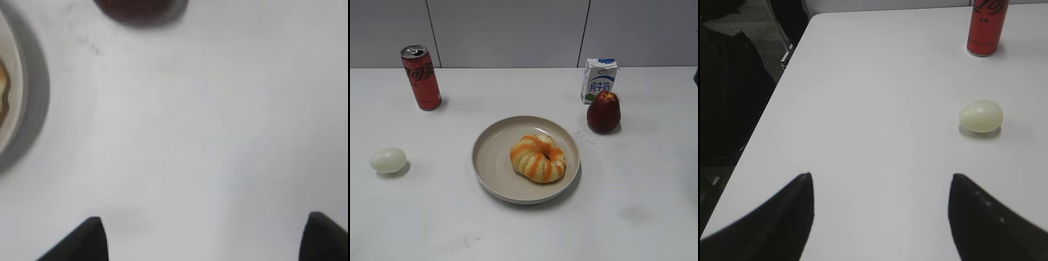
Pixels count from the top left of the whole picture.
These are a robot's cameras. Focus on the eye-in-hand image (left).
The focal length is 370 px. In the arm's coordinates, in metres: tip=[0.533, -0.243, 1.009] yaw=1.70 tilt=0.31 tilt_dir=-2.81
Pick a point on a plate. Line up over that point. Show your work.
Plate: at (13, 99)
Going straight down, the gripper lands at: (217, 165)
Error right in the image ≈ -0.173 m
Error up in the image ≈ 0.060 m
Image right, in the arm's axes = (cos(yaw), sin(yaw)) = (cos(1.70), sin(1.70)) = (-0.129, 0.992)
Image up, in the arm's axes = (-sin(yaw), cos(yaw)) = (-0.992, -0.129)
Move = error right × image right + error up × image up = -0.173 × (-0.129, 0.992) + 0.060 × (-0.992, -0.129) = (-0.037, -0.179) m
New position = tip + move = (0.533, -0.243) + (-0.037, -0.179) = (0.496, -0.422) m
Length of the move = √((-0.037)² + (-0.179)²) = 0.183 m
Lined up already (within 0.02 m)? 0.183 ≥ 0.02, so no
